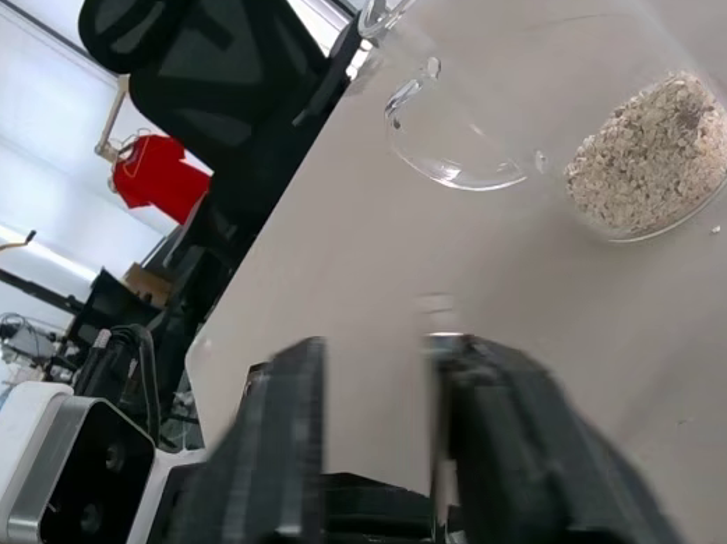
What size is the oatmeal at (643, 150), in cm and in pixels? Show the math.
True size ≈ 4.5 cm
Endpoints: (610, 113), (696, 208)
Size in the image = sqrt((696 - 610)^2 + (208 - 113)^2) = 128 px
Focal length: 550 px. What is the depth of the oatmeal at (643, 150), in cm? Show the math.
Distance = focal length * true size / size in the image = 550 * 4.5 / 128 = 19.3 cm
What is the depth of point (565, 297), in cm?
20.9
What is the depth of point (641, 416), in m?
0.162
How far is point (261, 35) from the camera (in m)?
0.953
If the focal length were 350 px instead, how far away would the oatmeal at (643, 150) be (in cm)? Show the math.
Distance = focal length * true size / size in the image = 350 * 4.5 / 128 = 12.3 cm
